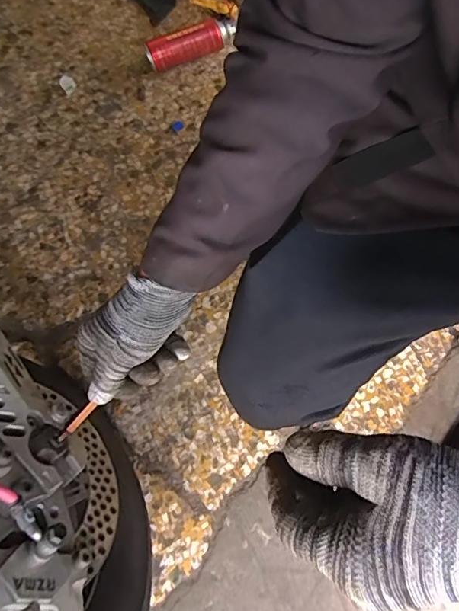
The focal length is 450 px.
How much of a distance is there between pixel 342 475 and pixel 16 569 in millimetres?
277

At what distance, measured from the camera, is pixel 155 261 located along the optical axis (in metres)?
0.358

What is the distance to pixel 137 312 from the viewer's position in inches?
14.45

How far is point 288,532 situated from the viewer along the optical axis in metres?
0.248

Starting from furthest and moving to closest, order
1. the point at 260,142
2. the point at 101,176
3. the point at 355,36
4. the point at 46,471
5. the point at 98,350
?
the point at 101,176 > the point at 46,471 > the point at 98,350 > the point at 260,142 > the point at 355,36

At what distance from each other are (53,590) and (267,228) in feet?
1.042

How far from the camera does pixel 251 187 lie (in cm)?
32.8

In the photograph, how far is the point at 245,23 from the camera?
0.939 feet

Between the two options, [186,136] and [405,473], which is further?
[186,136]

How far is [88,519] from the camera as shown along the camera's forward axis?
1.624 feet

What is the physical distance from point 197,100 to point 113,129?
0.168 meters

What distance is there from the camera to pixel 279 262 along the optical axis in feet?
1.448

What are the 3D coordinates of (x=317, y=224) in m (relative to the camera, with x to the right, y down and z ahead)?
(0.087, -0.082, 0.419)

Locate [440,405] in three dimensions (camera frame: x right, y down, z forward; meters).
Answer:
(0.316, 0.141, 0.676)

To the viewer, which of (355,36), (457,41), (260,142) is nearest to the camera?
(457,41)

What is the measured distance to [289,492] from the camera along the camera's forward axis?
26.3 cm

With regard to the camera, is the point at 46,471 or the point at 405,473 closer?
the point at 405,473

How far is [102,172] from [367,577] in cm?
74.2

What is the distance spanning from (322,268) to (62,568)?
0.320m

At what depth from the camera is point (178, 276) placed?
36.0 cm

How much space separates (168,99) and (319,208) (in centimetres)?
55.3

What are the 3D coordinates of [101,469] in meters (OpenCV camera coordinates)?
(-0.137, 0.170, 0.547)

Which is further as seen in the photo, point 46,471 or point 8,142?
point 8,142
